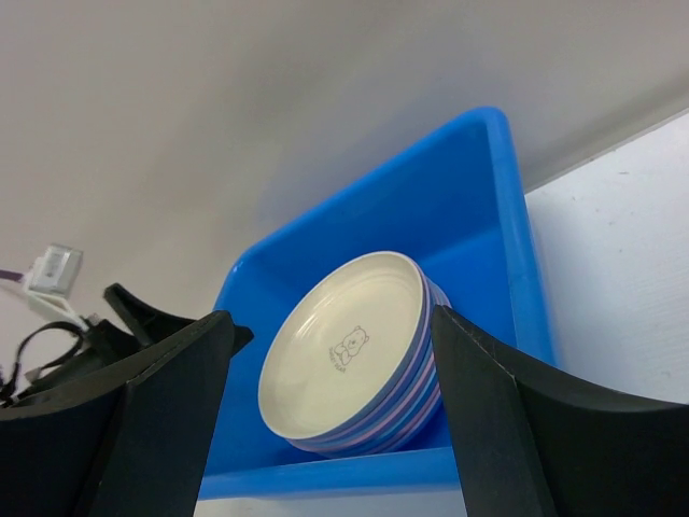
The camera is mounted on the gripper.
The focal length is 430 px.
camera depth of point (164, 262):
66 cm
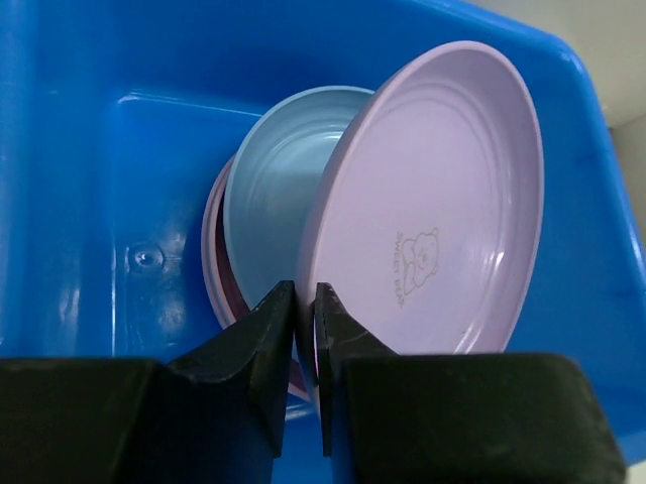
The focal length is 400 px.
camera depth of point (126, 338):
24 cm
